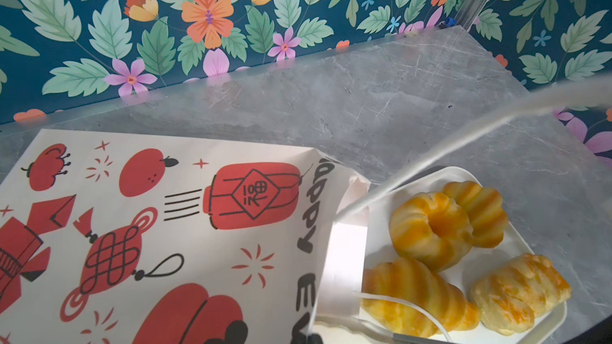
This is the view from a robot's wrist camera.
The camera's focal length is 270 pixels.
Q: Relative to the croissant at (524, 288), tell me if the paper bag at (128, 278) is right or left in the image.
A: left
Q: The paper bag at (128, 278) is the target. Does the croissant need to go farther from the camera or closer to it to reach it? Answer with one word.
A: closer
